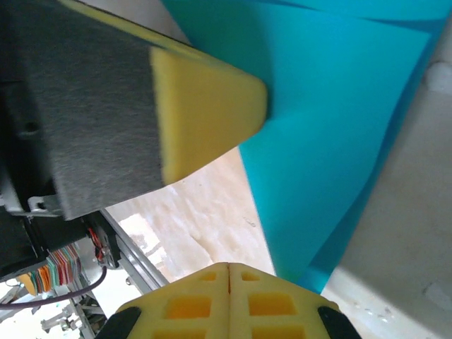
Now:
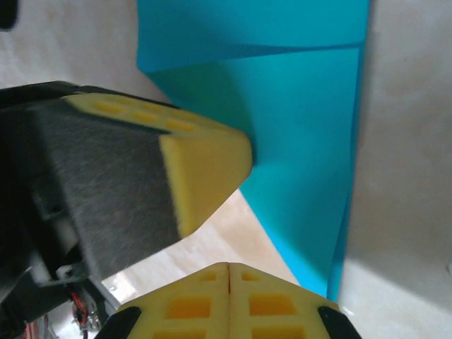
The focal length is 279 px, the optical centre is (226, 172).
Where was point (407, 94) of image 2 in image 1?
out of view
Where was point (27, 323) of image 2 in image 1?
[50, 252]
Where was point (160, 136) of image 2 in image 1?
moved
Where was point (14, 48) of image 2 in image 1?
out of view
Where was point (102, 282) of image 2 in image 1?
[111, 215]
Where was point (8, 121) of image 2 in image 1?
out of view
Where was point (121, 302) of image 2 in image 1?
[126, 232]
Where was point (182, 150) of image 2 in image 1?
moved
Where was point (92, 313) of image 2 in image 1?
[105, 246]
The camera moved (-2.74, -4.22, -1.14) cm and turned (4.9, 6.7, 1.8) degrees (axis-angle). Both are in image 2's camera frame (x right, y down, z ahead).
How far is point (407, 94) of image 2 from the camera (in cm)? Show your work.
Match in image 1: out of view, so can't triangulate
Depth ≈ 7.0 cm
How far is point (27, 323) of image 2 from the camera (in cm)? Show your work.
Match in image 1: (50, 252)
Lens distortion: small
Corrected for the turn = (50, 252) rotated by (-4.9, -6.7, -1.8) degrees = (-3, 294)
Parallax in x = -3 - 27 = -30 px
Pixels from centre = -3 - 226 = -229 px
Depth = (focal length · move right - pixels from centre · move ahead) / parallax = (279 · (-2.74) - (-229) · (-1.14)) / (-30) = (-764.46 - 261.06) / (-30) = -1025.52 / (-30) = 34.2 cm
